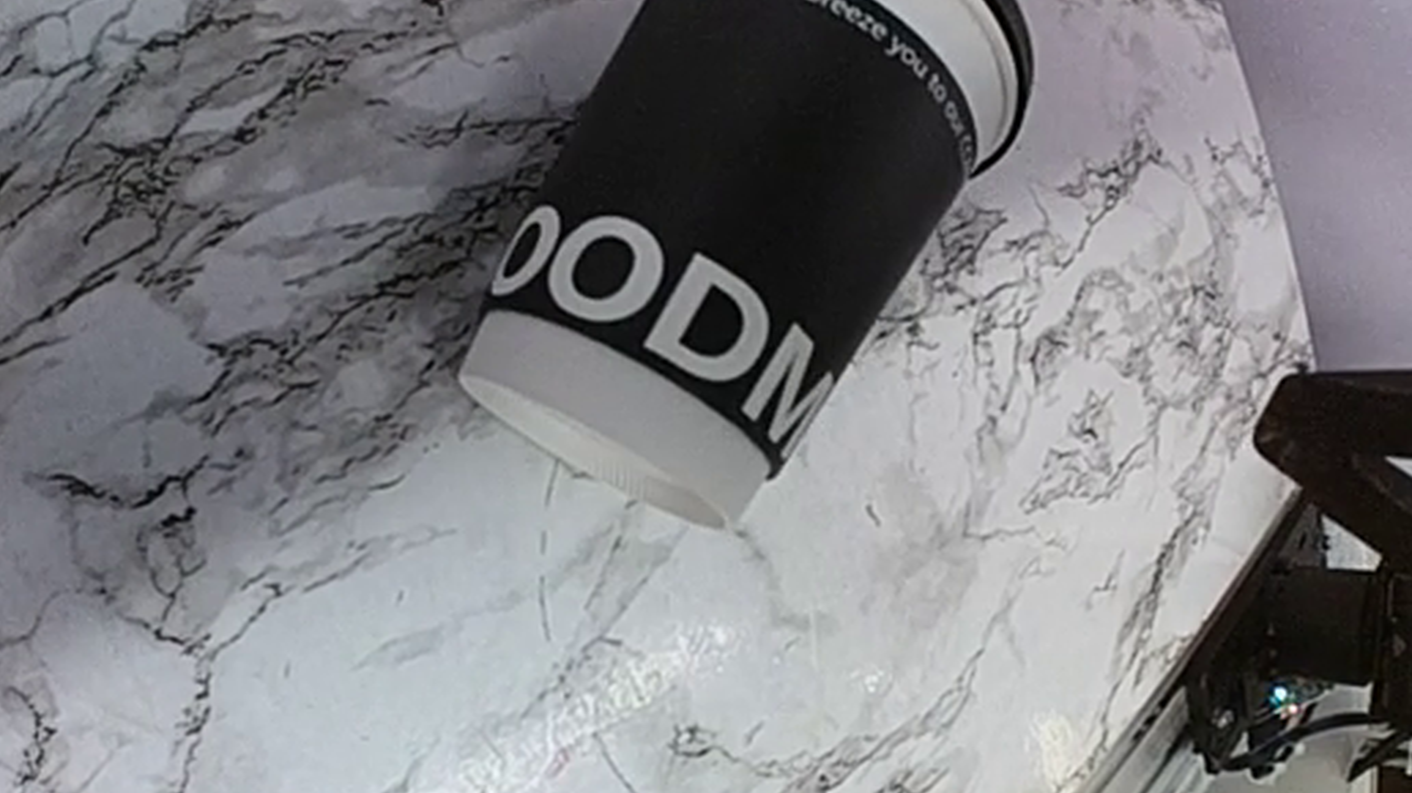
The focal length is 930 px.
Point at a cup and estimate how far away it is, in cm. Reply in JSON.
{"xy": [822, 66], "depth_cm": 14.7}
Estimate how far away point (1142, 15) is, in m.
0.377
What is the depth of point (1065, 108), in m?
0.329
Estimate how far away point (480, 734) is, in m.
0.192
